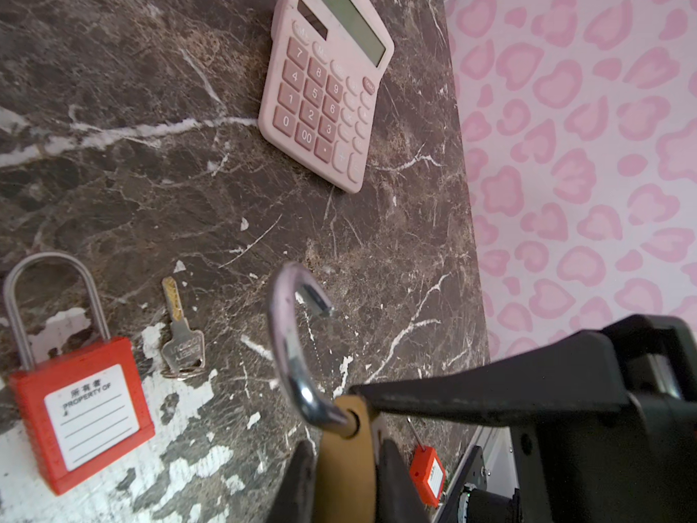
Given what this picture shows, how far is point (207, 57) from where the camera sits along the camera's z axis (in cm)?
21.9

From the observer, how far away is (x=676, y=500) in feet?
0.279

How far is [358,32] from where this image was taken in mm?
303

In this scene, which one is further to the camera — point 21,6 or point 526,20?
point 526,20

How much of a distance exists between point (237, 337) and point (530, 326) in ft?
2.138

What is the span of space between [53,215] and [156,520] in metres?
0.148

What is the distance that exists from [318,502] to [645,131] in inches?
27.94

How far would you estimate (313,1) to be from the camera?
0.265 metres

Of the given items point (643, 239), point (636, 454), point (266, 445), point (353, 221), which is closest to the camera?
point (636, 454)

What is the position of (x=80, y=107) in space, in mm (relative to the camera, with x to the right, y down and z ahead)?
(-127, -68, 162)

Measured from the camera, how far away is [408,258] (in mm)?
422

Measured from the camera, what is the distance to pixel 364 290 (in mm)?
340

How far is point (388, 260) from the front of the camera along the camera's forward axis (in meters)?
0.382

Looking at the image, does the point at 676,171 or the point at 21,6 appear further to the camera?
the point at 676,171

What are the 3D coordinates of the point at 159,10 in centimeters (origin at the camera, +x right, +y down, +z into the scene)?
(-10.8, -13.5, 19.7)

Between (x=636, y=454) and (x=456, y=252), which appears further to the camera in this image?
(x=456, y=252)

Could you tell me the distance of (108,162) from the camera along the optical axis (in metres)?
0.169

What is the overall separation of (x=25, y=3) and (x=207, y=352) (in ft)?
0.572

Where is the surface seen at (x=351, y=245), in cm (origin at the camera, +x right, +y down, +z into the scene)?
(0.2, -1.4, 32.8)

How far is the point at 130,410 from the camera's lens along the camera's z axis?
151 millimetres

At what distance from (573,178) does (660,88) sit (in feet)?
0.512

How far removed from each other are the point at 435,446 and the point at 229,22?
469mm

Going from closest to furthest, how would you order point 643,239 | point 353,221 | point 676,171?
point 353,221
point 676,171
point 643,239
